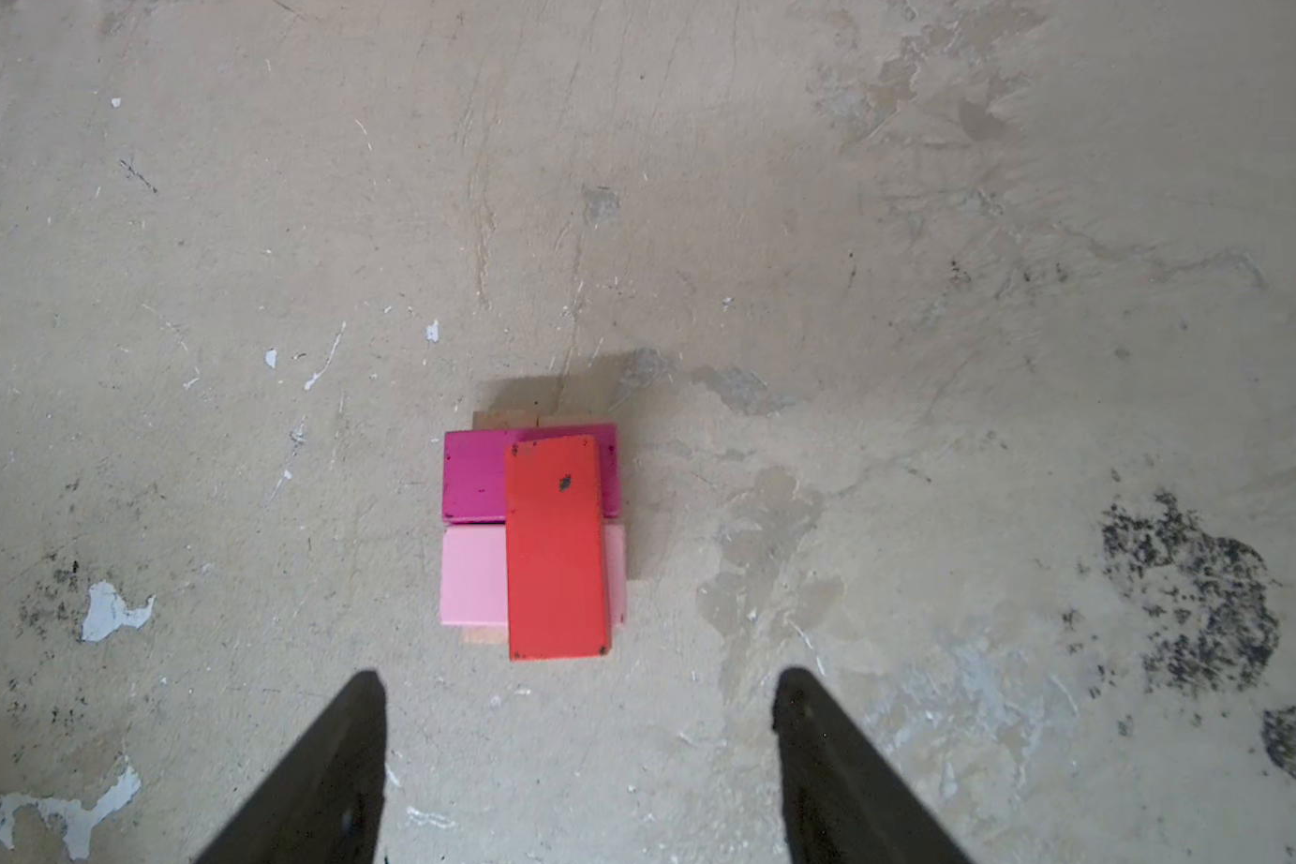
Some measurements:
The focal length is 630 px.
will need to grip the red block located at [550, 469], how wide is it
3.0 centimeters

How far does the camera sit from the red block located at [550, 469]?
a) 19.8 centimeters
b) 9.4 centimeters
a

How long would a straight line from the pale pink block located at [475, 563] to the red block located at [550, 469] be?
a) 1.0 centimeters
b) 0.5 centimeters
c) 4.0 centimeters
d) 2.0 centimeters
c

